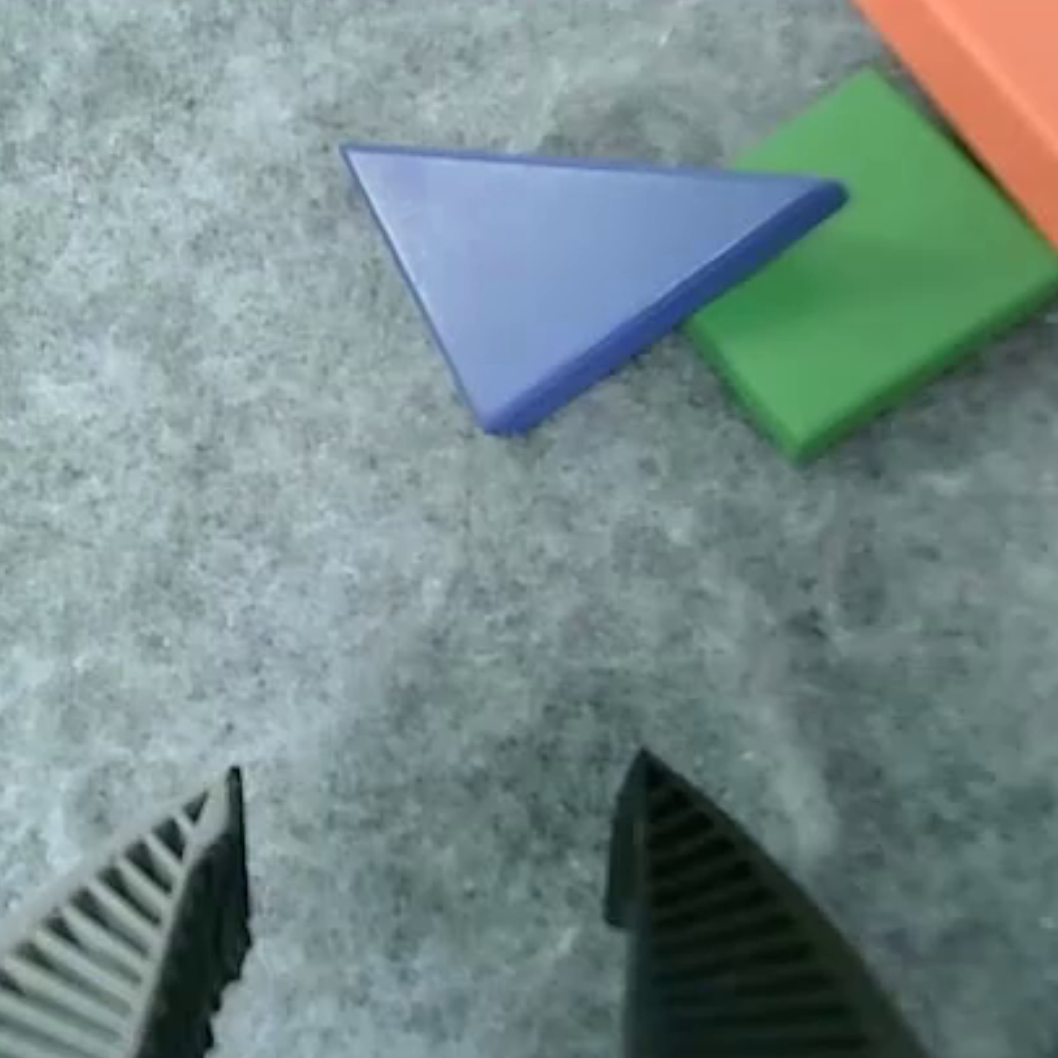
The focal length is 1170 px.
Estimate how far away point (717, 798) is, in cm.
14.2
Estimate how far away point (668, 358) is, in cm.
15.4
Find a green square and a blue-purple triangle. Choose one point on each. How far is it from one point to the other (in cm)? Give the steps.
Green square: at (884, 287), depth ≈ 13.7 cm
Blue-purple triangle: at (571, 238), depth ≈ 14.3 cm
Gap in the image plane ≈ 3.6 cm
Depth gap = 14.3 - 13.7 = 0.6 cm
Total distance = √(gap in the image plane² + depth gap²) = √(3.6² + 0.6²) = 3.6 cm
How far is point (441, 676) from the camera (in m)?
0.15
